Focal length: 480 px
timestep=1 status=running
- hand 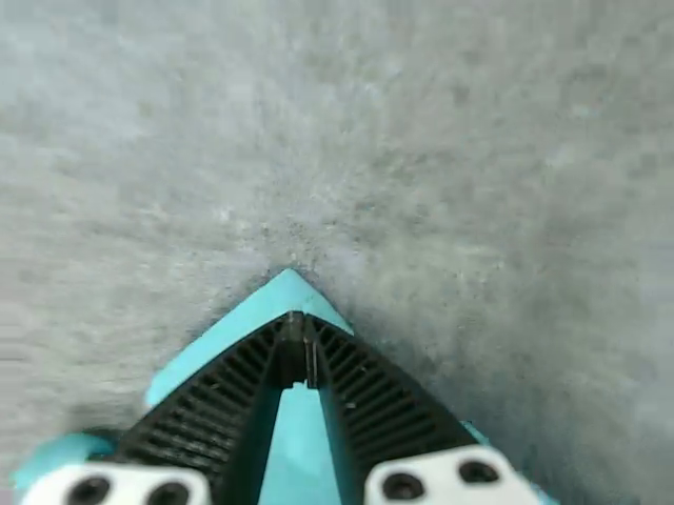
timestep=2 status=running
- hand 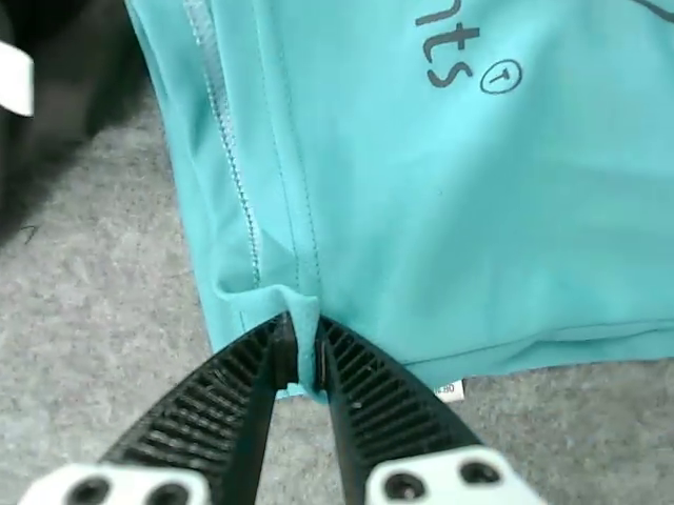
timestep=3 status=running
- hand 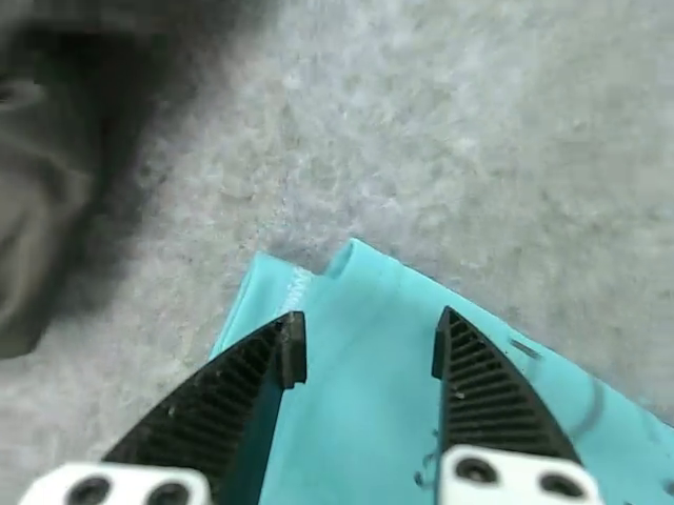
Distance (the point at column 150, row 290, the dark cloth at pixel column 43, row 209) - 4.3 cm
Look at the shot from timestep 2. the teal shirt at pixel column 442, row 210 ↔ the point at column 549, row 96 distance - 4.4 cm
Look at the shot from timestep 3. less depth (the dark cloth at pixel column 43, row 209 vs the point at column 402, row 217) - The dark cloth at pixel column 43, row 209
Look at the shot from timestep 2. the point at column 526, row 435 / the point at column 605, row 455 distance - 2.7 cm
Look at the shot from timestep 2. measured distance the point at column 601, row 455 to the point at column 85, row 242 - 18.6 cm
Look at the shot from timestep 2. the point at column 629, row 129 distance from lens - 13.9 cm
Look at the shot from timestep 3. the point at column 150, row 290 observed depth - 15.0 cm
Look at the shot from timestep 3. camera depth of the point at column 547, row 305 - 16.3 cm
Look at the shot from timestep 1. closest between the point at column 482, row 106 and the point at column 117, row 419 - The point at column 482, row 106
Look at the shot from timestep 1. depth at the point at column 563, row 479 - 20.2 cm
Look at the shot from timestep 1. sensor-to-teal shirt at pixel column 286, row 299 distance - 16.1 cm
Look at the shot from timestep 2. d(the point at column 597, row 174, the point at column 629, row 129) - 1.5 cm
